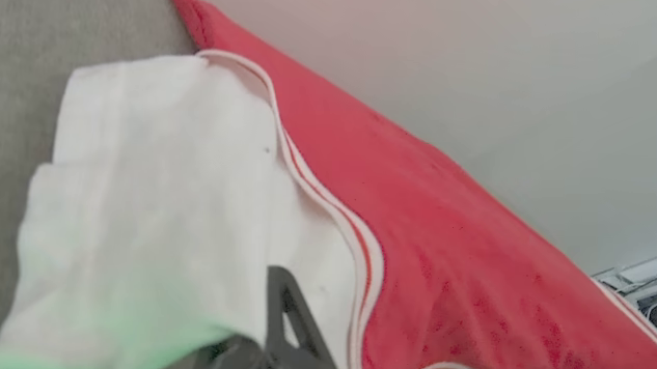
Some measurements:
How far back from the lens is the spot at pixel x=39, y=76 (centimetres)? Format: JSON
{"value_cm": 17.9}
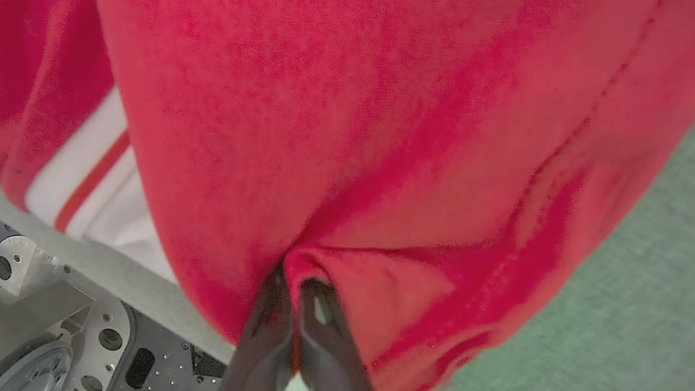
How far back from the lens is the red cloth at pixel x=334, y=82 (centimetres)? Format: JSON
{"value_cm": 8.5}
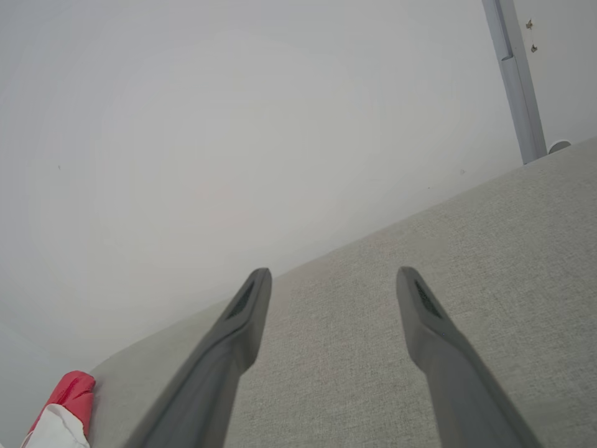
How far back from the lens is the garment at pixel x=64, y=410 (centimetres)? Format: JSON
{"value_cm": 44.5}
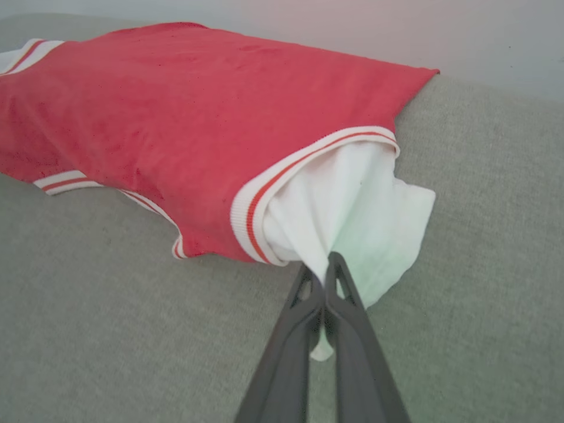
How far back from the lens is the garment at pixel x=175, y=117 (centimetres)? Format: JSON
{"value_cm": 22.1}
